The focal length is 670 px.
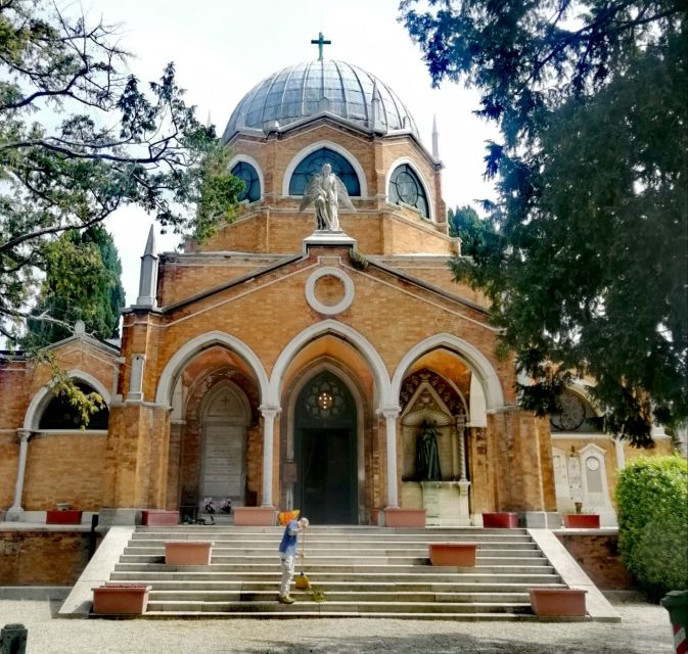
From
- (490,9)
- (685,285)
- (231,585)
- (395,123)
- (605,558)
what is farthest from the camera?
(395,123)

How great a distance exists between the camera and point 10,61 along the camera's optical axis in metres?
8.84

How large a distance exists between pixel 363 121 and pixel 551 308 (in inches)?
716

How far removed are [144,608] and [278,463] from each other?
18.6ft

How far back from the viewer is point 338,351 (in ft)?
57.6

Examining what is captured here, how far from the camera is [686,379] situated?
7.06m

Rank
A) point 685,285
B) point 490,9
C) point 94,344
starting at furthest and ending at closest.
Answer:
point 94,344 > point 490,9 > point 685,285

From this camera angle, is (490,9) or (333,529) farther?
(333,529)

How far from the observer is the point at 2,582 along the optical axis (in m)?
12.9

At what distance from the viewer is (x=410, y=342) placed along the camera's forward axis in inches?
615

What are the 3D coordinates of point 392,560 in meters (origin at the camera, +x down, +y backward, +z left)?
(4.20, -12.02, -0.86)

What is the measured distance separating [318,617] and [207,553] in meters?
2.52

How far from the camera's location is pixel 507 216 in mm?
9148

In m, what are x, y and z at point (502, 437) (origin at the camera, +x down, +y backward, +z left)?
(2.50, -15.05, -3.57)

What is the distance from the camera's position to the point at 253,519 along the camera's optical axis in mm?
13766

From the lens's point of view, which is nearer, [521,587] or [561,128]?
[561,128]

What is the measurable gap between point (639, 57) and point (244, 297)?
34.2ft

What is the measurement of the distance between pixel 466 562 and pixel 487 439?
7070 mm

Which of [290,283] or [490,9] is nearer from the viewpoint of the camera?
[490,9]

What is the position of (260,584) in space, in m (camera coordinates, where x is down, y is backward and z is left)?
(4.21, -10.95, 1.37)

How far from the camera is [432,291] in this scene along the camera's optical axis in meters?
15.9

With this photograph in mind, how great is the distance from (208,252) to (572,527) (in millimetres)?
12659

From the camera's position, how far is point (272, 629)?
9062 millimetres
